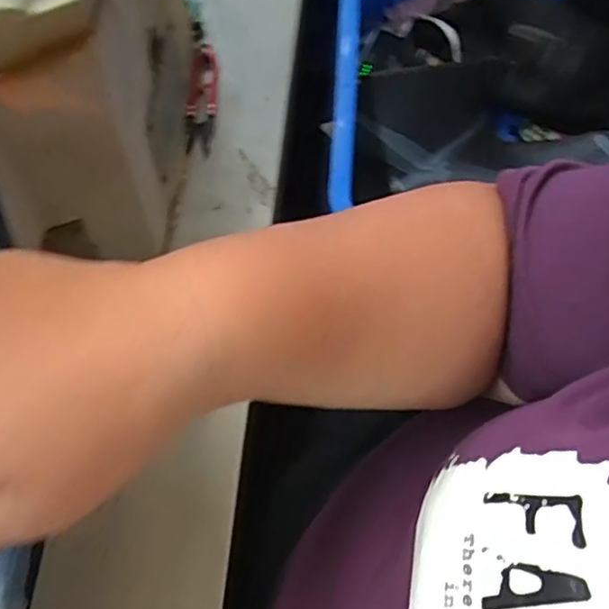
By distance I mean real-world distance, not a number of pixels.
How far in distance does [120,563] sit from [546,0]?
2.162ft

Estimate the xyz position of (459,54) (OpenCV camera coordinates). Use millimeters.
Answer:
(170, -275, 657)

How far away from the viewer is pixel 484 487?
22.3 centimetres

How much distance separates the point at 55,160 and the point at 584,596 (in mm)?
286

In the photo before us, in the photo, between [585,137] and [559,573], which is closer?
[559,573]

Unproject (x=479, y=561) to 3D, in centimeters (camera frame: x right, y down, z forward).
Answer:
(6.4, 9.3, 21.5)

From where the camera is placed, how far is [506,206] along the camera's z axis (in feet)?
0.929

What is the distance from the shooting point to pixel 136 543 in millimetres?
345

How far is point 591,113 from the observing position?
0.646 m

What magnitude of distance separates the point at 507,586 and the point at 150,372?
143 millimetres

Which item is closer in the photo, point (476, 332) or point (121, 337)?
point (121, 337)

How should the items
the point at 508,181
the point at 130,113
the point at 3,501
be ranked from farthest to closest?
1. the point at 130,113
2. the point at 508,181
3. the point at 3,501

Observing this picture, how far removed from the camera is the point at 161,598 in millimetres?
346

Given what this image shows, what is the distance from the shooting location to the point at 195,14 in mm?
499

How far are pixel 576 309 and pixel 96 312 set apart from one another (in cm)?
19.3

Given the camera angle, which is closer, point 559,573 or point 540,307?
point 559,573

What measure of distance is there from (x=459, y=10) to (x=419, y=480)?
0.549 meters

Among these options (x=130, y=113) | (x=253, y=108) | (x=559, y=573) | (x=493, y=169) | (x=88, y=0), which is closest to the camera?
(x=559, y=573)

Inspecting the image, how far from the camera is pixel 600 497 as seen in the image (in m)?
0.190

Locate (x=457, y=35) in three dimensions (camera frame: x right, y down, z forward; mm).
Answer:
(168, -296, 656)

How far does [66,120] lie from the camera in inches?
10.95

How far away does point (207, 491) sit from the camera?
1.146ft

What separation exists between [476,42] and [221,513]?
56.5 cm
